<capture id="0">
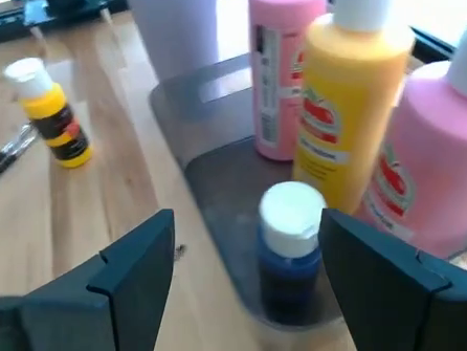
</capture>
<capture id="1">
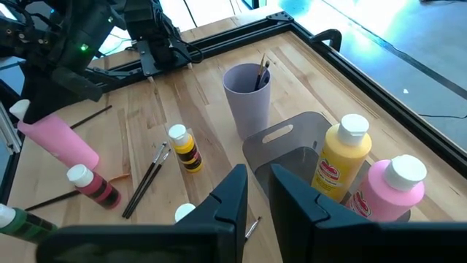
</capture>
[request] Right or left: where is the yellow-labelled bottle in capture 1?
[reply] right
